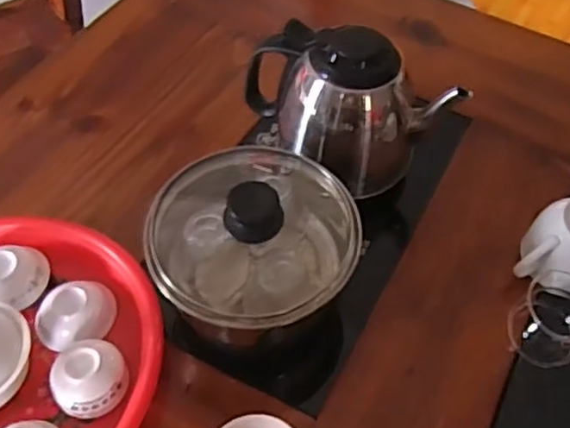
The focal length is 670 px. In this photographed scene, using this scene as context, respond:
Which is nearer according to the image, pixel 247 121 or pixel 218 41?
pixel 247 121

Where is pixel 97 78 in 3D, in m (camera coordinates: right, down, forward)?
(-0.203, -0.149, 0.744)

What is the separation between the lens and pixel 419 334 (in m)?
0.562

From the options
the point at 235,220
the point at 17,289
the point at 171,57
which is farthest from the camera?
the point at 171,57

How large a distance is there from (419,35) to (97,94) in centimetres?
36.8

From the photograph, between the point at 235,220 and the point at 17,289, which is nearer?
the point at 235,220

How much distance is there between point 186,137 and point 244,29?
0.586 ft

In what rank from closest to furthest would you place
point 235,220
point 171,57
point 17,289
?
point 235,220
point 17,289
point 171,57

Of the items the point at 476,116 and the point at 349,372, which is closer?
the point at 349,372

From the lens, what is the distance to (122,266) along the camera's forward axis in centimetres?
57.7

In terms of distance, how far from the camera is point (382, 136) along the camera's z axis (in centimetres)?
60.1

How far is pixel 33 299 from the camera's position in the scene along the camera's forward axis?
571 millimetres

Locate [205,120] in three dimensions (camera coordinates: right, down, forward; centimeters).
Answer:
(-8.2, -9.8, 70.4)

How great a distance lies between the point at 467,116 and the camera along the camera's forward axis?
2.343 feet

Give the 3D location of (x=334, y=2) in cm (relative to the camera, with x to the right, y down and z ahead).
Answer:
(6.1, -26.1, 80.8)

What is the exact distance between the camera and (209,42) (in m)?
0.779

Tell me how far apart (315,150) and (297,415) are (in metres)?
0.230

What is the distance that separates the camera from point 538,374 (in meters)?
0.553

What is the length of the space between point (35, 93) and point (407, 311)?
1.478 ft

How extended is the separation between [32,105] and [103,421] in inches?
13.86

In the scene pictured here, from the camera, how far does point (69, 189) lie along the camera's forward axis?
0.657m

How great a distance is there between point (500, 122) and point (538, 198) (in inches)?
4.07

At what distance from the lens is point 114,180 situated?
66.3 cm
